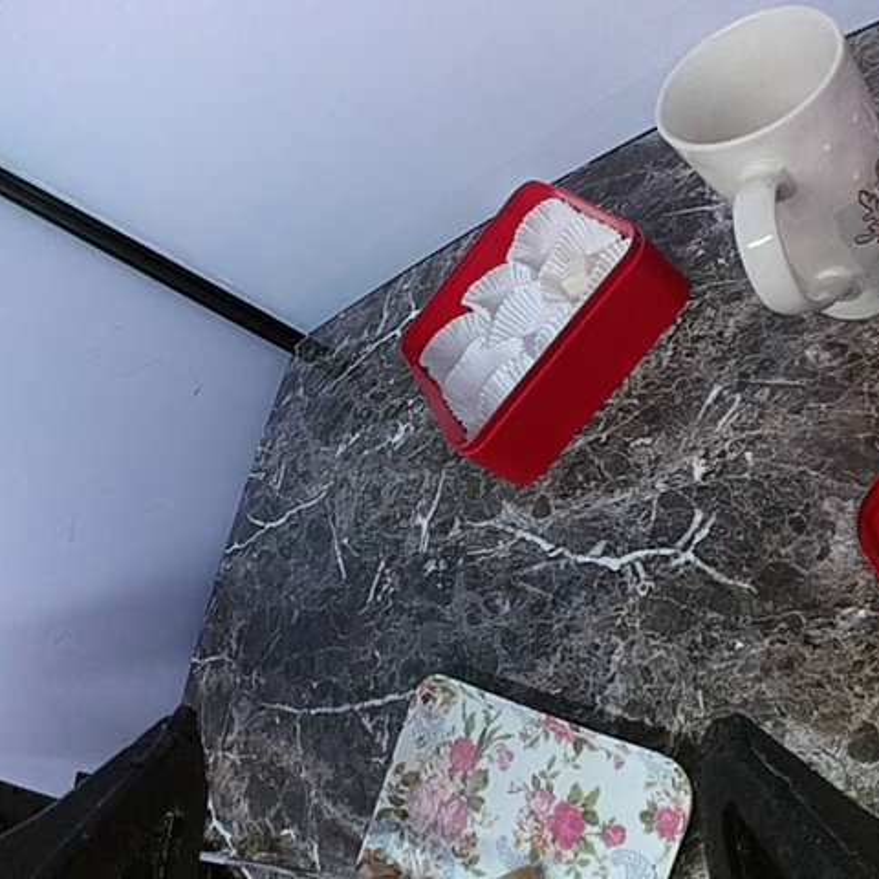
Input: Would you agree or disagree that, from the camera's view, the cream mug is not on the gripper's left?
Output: agree
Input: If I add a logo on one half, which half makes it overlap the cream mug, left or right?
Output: right
